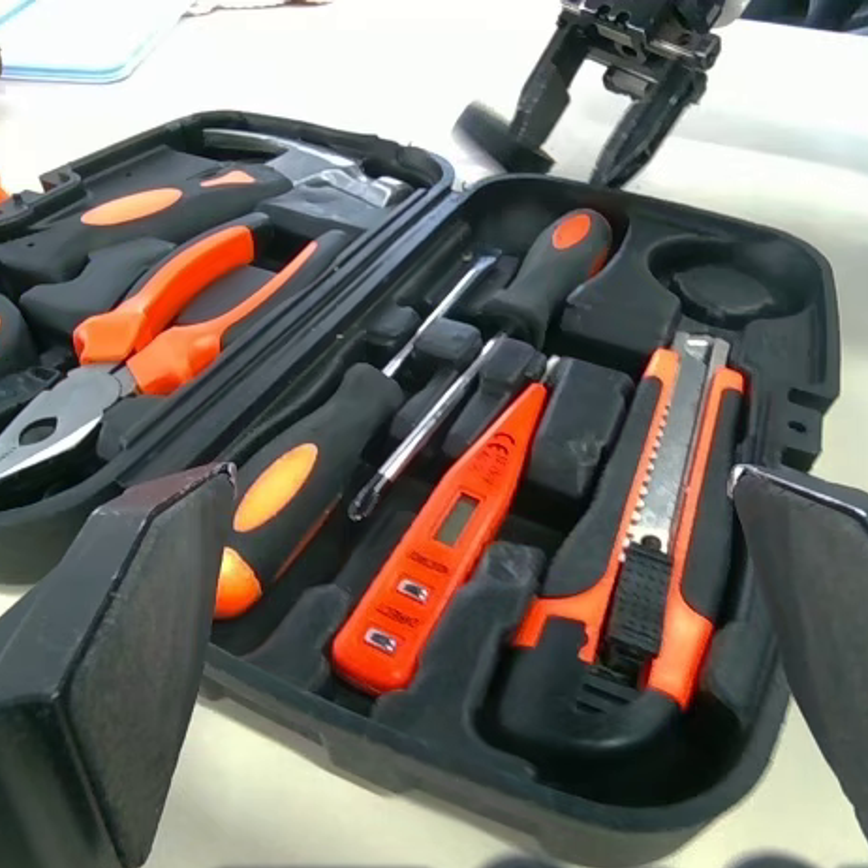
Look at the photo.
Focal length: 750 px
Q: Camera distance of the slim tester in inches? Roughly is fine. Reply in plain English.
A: Estimated at 7 inches.
